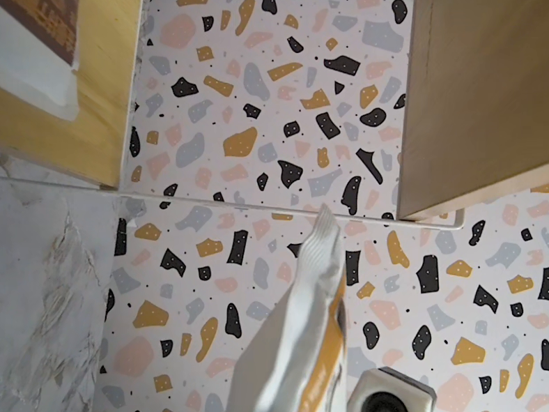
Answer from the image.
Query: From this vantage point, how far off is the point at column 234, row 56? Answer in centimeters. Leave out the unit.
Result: 77.4
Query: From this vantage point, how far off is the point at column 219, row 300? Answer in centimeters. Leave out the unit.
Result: 72.5
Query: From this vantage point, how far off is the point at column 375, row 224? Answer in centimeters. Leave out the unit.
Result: 73.1
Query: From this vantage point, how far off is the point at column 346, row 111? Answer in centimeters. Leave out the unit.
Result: 75.5
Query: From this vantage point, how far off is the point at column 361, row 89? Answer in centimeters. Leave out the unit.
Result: 75.7
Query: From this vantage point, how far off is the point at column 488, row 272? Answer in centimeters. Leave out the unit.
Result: 71.7
